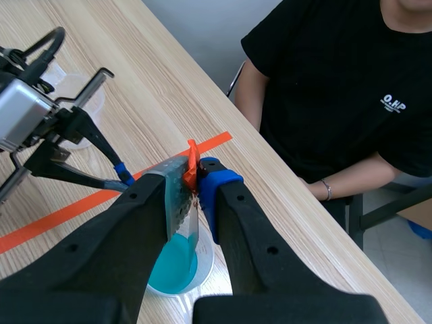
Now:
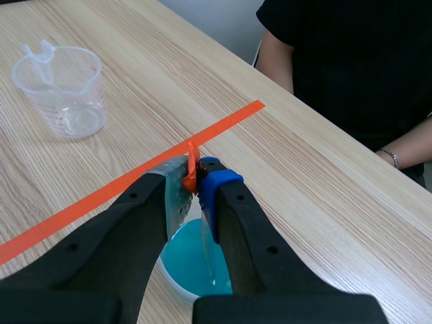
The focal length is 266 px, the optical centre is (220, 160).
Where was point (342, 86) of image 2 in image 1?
[300, 124]
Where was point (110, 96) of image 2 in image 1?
[104, 111]
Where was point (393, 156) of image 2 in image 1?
[328, 188]
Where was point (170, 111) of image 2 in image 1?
[153, 133]
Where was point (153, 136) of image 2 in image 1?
[137, 154]
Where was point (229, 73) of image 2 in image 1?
[208, 103]
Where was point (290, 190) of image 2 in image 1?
hidden
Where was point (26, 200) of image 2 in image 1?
[29, 198]
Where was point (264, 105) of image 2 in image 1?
[231, 137]
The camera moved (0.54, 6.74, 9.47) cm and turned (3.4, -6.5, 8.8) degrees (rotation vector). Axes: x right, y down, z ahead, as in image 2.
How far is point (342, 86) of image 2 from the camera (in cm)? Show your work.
Match in image 1: (300, 124)
Lens distortion: small
Corrected for the turn = (300, 124) rotated by (-3.4, 6.5, -8.8) degrees = (328, 124)
Parallax in y = 124 - 86 = 38 px
Pixels from centre = 124 - 160 = -36 px
Depth = (focal length * move down - pixels from centre * move ahead) / parallax = (266 * 6.74 - (-36) * 9.47) / 38 = (1792.84 - (-340.92)) / 38 = 2133.76 / 38 = 56.2 cm
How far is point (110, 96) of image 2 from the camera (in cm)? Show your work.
Match in image 1: (104, 111)
Lens distortion: small
Corrected for the turn = (104, 111) rotated by (-3.4, 6.5, -8.8) degrees = (134, 144)
Parallax in y = 144 - 96 = 48 px
Pixels from centre = 144 - 160 = -16 px
Depth = (focal length * move down - pixels from centre * move ahead) / parallax = (266 * 6.74 - (-16) * 9.47) / 48 = (1792.84 - (-151.52)) / 48 = 1944.36 / 48 = 40.5 cm
